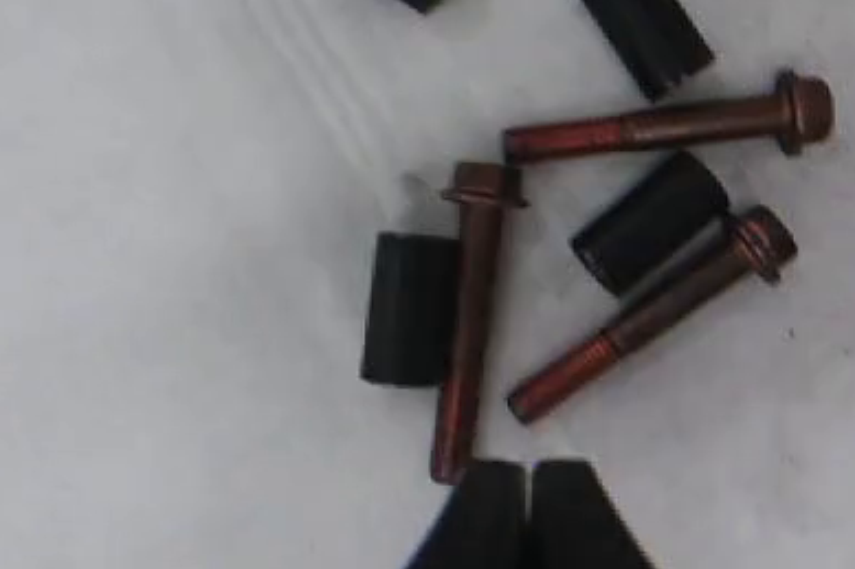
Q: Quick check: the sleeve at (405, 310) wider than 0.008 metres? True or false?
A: True.
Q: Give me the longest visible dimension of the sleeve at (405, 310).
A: 0.033 metres.
